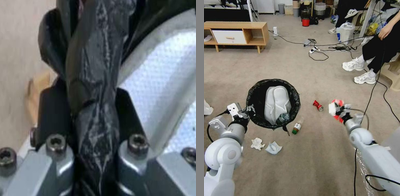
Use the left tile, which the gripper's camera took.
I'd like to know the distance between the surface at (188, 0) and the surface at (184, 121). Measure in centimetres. 6.5 centimetres
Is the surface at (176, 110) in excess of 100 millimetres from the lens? yes
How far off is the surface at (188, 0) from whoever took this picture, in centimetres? 19.3 centimetres
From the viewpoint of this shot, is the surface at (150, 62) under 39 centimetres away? yes
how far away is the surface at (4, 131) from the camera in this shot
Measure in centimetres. 62.5 centimetres
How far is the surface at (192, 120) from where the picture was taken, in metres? 0.198 metres
